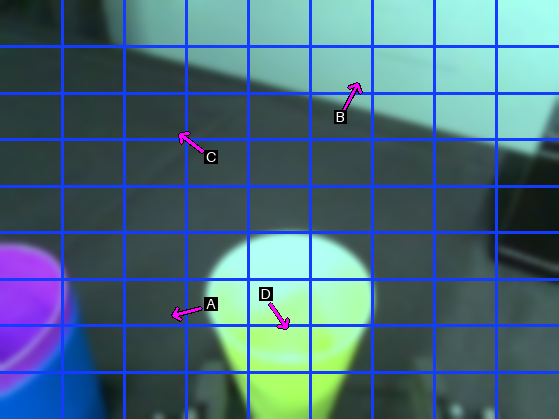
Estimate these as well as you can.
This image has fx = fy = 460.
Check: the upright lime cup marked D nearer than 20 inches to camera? yes
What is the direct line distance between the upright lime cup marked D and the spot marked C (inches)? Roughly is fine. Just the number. 10
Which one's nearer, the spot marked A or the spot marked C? spot marked A
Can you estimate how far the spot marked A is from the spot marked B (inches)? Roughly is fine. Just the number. 23
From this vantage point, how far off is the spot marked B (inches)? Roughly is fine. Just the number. 29
